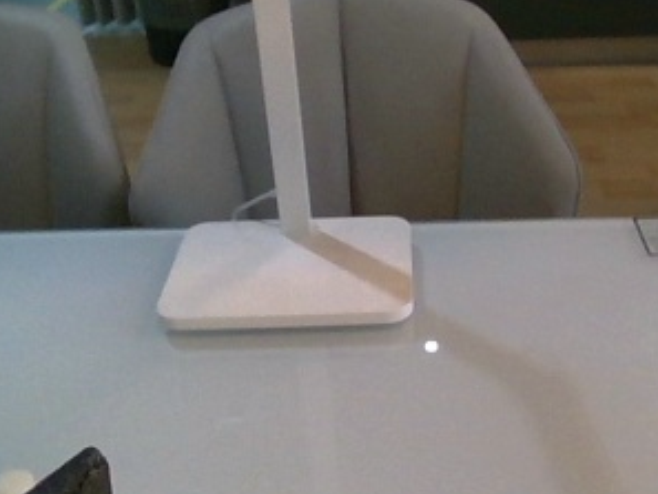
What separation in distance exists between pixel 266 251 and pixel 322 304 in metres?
0.105

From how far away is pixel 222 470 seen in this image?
617 mm

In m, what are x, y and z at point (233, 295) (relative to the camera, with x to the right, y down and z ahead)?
(-0.082, 0.043, 0.778)

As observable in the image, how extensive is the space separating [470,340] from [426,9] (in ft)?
1.572

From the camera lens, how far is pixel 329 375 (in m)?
0.705

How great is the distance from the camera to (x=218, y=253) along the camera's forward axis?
0.844 meters

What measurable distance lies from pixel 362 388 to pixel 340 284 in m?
0.122

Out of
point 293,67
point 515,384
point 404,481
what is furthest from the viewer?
point 293,67

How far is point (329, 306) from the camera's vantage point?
754 mm

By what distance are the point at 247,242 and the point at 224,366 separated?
16.8 centimetres

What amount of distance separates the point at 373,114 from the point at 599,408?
54.6cm

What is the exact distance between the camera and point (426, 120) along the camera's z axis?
1073 millimetres

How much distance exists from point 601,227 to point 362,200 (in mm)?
341

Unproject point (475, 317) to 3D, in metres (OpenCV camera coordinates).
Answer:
(0.127, 0.062, 0.757)

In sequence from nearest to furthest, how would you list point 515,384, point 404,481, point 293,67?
point 404,481 < point 515,384 < point 293,67

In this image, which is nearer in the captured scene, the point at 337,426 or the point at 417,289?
the point at 337,426

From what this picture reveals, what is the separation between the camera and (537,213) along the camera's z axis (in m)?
1.007

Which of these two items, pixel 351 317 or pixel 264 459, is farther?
pixel 351 317

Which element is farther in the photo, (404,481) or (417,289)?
(417,289)

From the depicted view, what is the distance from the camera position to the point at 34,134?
1090 millimetres

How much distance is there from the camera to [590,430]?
2.047 ft

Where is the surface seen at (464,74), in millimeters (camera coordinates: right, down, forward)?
(161, -204, 1047)

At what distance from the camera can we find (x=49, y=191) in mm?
1091
